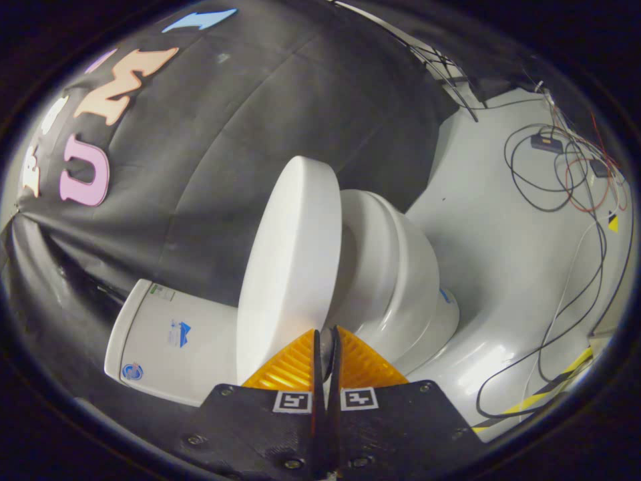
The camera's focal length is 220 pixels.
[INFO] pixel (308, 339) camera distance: 120 millimeters
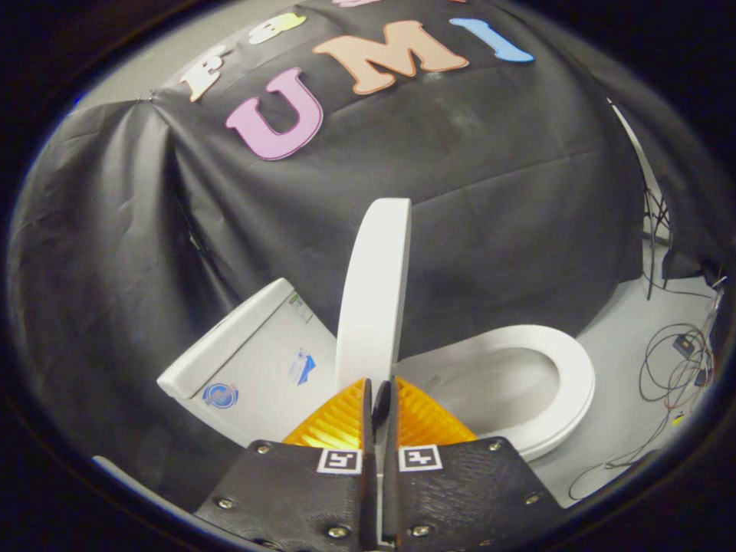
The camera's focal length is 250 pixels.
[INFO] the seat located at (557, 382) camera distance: 283 millimeters
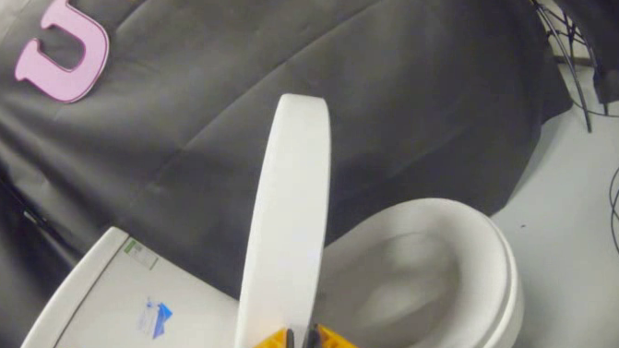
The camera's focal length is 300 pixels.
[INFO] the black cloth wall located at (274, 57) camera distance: 613 millimeters
